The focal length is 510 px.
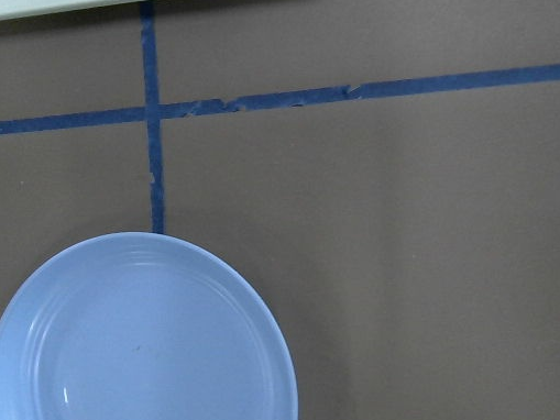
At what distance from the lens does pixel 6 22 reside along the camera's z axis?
362 mm

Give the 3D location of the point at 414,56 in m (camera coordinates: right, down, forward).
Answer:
(0.083, -0.096, 0.321)

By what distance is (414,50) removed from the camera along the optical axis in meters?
0.321

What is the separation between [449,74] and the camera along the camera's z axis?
31.7 centimetres

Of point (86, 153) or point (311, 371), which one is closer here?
point (311, 371)

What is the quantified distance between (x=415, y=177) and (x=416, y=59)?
7.4cm

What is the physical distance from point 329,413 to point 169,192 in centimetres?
17.5

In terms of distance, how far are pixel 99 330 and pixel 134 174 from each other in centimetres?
10.7

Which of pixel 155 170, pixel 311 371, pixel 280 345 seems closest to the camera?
pixel 280 345

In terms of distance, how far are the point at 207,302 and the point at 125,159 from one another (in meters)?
0.112

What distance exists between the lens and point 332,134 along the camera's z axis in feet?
1.067

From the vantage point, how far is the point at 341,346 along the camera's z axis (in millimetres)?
318

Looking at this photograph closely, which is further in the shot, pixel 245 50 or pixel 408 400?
pixel 245 50

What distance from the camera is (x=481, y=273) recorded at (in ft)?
1.014

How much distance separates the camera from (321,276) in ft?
1.055

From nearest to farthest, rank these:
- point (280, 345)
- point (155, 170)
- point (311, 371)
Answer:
point (280, 345), point (311, 371), point (155, 170)

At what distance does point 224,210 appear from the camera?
33.2 cm

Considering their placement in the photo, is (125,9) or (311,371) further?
(125,9)

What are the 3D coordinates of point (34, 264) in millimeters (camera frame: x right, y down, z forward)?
(-171, 38, 348)

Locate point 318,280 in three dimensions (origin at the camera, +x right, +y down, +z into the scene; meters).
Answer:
(0.024, 0.045, 0.322)

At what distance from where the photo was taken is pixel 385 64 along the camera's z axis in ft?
1.060

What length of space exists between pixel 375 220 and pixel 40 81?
0.826ft

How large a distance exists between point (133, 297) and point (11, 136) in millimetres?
146
